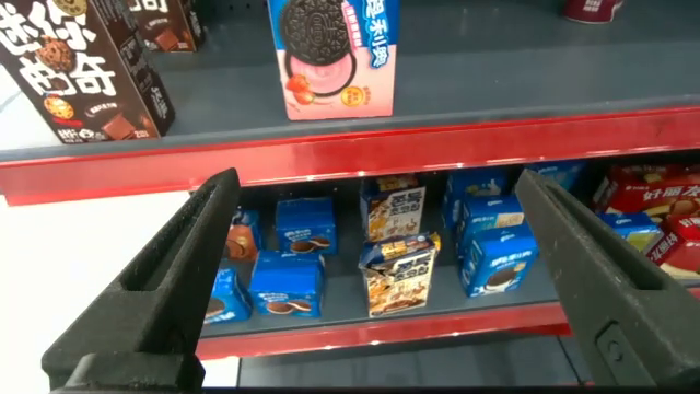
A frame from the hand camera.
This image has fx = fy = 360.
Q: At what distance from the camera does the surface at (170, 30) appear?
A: Roughly 406 mm.
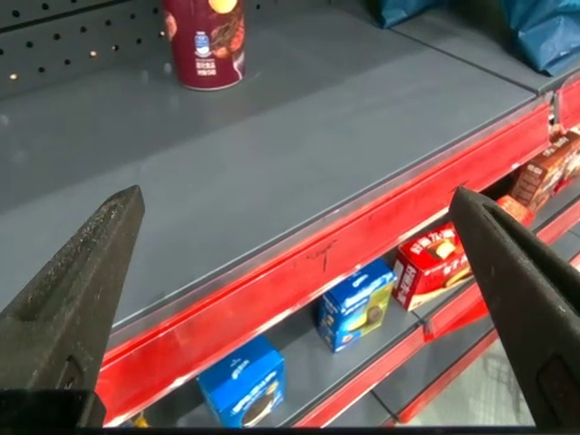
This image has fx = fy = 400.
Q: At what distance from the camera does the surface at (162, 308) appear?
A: Roughly 196 mm.
